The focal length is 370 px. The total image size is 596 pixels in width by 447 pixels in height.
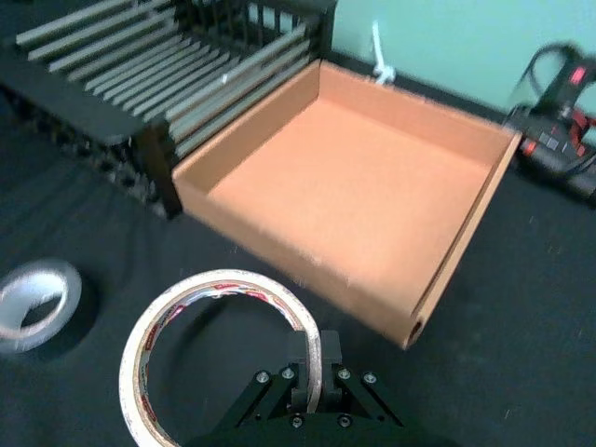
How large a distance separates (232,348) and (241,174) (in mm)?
153

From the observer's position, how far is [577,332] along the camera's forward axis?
0.23m

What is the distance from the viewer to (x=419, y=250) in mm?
271

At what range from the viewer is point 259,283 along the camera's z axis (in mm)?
189

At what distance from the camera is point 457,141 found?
328mm

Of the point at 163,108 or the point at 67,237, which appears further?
the point at 163,108

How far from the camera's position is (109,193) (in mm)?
309

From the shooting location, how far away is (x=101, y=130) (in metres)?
0.22

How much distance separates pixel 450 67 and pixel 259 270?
1.016ft

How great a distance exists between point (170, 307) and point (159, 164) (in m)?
0.11

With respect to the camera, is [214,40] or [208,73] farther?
[214,40]

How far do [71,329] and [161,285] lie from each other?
0.192ft

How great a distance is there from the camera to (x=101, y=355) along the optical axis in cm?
22.5

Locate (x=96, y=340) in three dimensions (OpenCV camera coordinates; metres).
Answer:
(-0.129, 0.071, 0.230)

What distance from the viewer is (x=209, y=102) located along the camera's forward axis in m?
0.27

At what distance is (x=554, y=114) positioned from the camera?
0.30 meters

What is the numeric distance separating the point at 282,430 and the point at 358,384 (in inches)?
1.82

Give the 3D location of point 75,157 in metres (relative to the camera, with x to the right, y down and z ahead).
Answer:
(-0.202, -0.064, 0.328)

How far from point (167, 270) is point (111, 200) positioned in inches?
3.61

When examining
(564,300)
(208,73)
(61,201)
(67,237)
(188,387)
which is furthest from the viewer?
(208,73)

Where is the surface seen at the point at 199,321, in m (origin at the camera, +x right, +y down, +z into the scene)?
(-0.065, 0.060, 0.238)

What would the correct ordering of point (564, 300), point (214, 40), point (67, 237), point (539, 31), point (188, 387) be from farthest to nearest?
point (214, 40)
point (539, 31)
point (67, 237)
point (564, 300)
point (188, 387)

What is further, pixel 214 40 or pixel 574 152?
pixel 214 40
